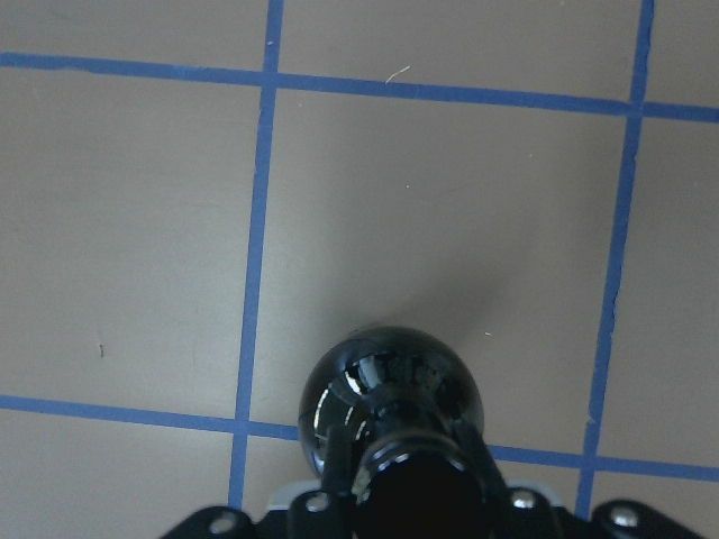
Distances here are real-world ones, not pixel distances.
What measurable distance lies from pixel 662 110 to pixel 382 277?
213 millimetres

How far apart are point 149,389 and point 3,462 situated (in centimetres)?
12.4

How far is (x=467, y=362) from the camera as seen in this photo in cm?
35.5

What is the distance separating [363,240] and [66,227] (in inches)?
8.11

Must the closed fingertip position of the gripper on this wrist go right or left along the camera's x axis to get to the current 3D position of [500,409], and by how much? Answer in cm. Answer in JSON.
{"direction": "right", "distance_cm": 8.1}

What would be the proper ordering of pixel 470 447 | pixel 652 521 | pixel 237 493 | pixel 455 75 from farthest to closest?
pixel 237 493, pixel 455 75, pixel 470 447, pixel 652 521

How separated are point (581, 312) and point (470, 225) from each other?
0.313ft

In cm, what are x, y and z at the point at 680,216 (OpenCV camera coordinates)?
(20.8, -3.5, 34.3)

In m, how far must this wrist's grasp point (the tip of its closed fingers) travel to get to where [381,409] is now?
0.02

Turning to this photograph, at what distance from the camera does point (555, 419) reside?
356 mm

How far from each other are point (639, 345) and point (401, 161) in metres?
0.20

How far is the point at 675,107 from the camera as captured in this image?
338mm

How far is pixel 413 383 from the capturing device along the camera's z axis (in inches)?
7.48

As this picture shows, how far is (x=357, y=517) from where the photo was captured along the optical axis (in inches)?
4.82

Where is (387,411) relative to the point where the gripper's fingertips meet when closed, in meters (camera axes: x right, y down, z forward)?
(-0.005, -0.013, 0.003)

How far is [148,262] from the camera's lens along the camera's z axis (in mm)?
359

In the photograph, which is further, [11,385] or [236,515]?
[11,385]

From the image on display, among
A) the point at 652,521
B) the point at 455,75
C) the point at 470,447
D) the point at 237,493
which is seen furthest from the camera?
the point at 237,493

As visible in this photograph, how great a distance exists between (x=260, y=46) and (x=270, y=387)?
0.760 feet

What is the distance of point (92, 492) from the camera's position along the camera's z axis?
0.37 meters

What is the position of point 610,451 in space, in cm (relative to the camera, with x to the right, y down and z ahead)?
(16.9, 12.6, 35.6)

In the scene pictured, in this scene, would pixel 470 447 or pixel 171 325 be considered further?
pixel 171 325

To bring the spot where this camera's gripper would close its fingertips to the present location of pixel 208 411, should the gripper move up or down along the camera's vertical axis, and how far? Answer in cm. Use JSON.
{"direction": "down", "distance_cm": 4.2}

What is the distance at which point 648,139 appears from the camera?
1.115 ft

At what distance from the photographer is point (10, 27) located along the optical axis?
351 millimetres

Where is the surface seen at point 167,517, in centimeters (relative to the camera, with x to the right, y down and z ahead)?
(-14.1, 17.8, 37.2)

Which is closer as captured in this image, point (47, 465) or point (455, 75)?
point (455, 75)
